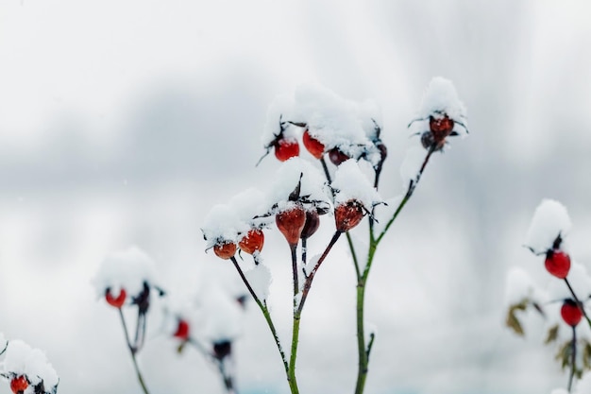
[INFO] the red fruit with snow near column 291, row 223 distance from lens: 0.46 m
